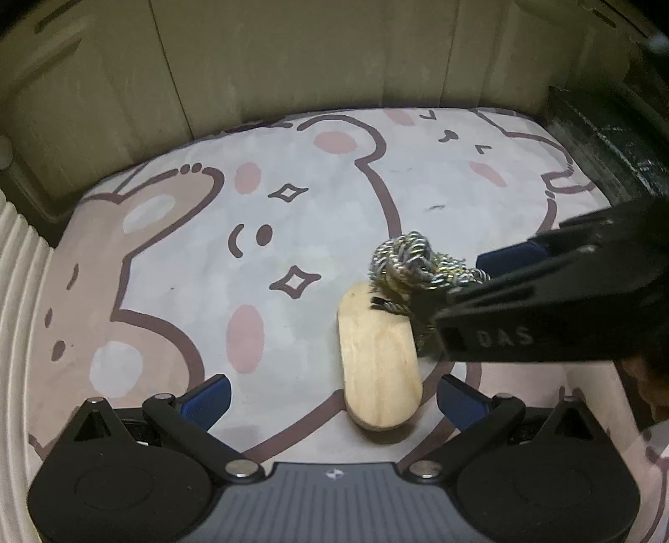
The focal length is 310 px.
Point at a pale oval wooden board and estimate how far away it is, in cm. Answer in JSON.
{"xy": [379, 359], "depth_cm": 17.3}
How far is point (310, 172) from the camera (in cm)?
28.9
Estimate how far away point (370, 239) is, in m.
0.247
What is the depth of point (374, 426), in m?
0.159
